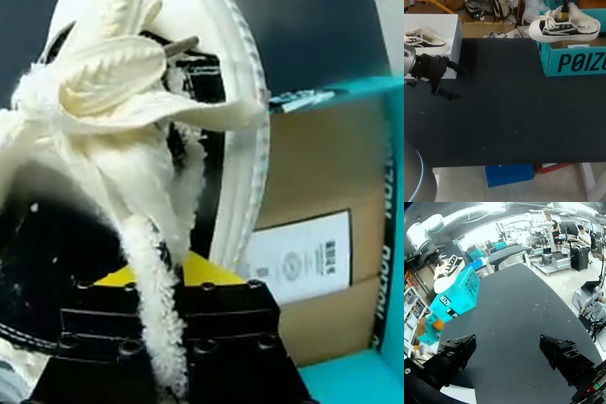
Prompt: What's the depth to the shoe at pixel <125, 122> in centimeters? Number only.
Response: 8.4

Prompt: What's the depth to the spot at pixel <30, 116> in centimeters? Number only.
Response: 8.3

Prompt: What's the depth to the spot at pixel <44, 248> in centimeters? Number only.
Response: 9.6

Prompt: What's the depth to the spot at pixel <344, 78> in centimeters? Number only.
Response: 33.2

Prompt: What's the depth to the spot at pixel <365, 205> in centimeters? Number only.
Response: 36.9

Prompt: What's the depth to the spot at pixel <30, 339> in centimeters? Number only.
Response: 8.6

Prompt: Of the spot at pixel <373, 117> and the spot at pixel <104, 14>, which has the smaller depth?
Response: spot at pixel <104, 14>

